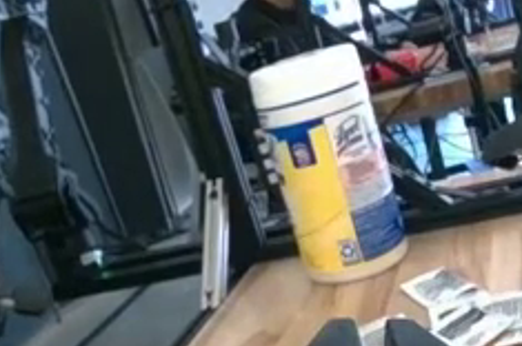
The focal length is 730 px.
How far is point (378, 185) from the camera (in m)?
0.684
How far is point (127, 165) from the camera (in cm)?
368.3
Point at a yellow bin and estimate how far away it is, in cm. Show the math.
Position in the image: (307, 92)
Edges: (299, 55), (363, 277)
Apparent size = √((363 − 299)² + (277 − 55)²) = 231 px
True size ≈ 21.4 cm
Distance from the camera = focal length × true size ÷ apparent size = 730 × 21.4 ÷ 231 = 67.6 cm
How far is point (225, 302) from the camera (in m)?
0.750
